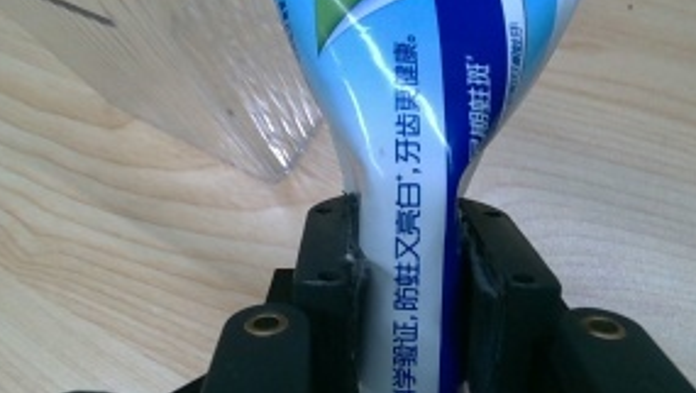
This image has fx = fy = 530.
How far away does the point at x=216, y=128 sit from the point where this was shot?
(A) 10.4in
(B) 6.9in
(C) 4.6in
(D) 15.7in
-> B
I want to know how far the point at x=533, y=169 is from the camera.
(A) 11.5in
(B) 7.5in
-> B
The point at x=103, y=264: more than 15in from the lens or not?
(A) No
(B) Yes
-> A
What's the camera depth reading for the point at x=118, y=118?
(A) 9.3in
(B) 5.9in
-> A
